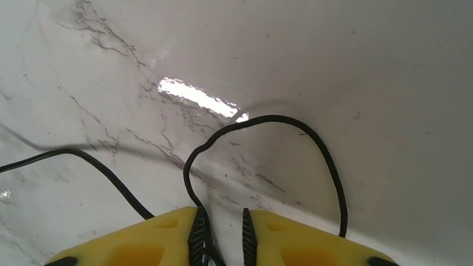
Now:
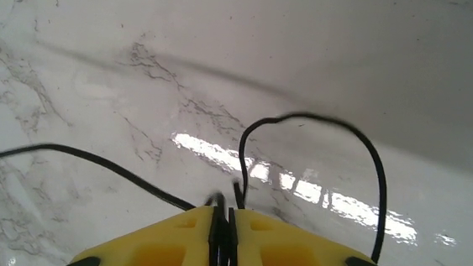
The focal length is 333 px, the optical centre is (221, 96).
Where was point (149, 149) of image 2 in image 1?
[104, 139]
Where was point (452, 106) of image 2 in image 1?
out of view
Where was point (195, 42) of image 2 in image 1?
[160, 4]
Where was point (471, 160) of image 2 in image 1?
out of view
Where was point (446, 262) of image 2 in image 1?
out of view
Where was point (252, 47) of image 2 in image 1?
[241, 18]
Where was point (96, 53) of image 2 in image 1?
[30, 8]
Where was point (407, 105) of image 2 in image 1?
[463, 125]
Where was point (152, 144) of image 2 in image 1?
[106, 133]
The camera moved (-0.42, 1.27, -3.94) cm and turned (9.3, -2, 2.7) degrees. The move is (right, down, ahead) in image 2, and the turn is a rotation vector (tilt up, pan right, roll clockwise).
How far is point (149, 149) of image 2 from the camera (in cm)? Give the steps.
Match in image 1: (104, 139)
Lens distortion: small
Corrected for the turn = (104, 139) rotated by (-9.3, 2, -2.7) degrees = (116, 200)
Parallax in y = 200 - 149 = 51 px
Pixels from centre = 200 - 96 = 104 px
Depth = (focal length × move down - pixels from centre × move ahead) / parallax = (333 × 1.27 - 104 × (-3.94)) / 51 = (422.91 - (-409.76)) / 51 = 832.67 / 51 = 16.3 cm
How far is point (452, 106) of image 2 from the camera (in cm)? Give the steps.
Match in image 1: out of view, so can't triangulate
Depth ≈ 10.4 cm
